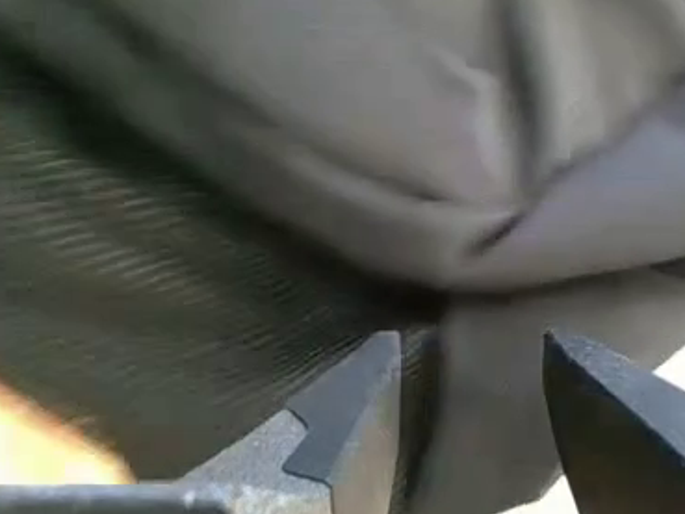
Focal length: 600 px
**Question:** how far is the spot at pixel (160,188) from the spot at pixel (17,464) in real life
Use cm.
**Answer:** 8.3 cm.

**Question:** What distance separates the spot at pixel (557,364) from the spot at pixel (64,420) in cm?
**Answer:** 14.1 cm.

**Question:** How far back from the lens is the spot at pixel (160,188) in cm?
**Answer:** 18.3 cm.

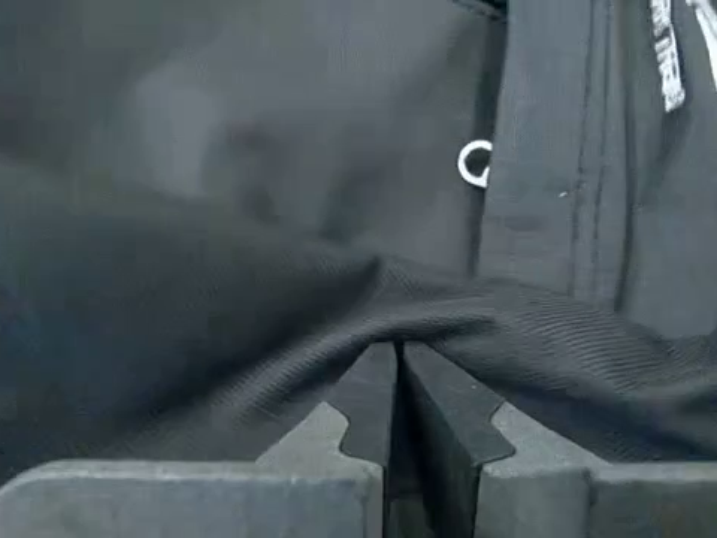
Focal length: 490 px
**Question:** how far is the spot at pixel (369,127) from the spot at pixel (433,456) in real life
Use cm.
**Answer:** 11.2 cm.

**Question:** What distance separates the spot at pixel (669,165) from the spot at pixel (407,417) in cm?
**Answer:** 10.9 cm.

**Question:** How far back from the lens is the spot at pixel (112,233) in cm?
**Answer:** 10.9 cm.

